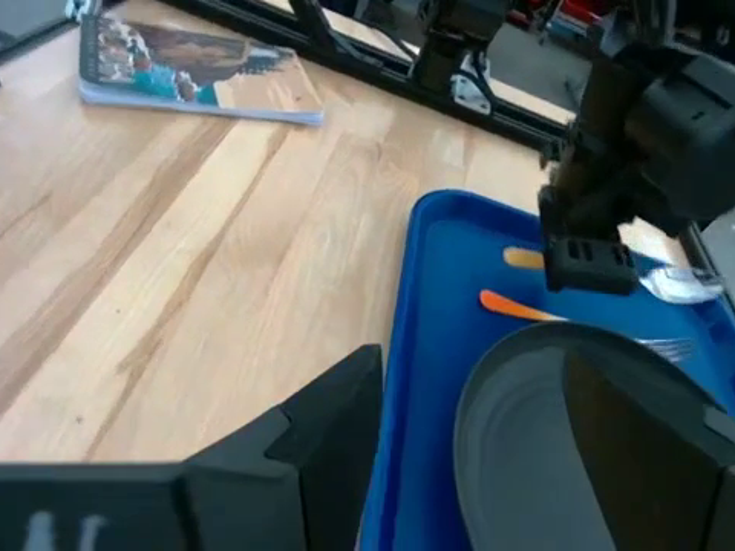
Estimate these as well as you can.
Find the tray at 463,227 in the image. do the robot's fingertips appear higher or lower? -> lower
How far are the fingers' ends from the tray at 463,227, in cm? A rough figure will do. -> 37
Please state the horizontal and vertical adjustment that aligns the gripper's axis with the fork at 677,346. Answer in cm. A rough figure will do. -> 23 to the right, 17 down
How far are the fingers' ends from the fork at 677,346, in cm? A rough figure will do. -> 43
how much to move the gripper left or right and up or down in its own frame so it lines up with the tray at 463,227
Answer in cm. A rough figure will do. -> 3 to the right, 7 down
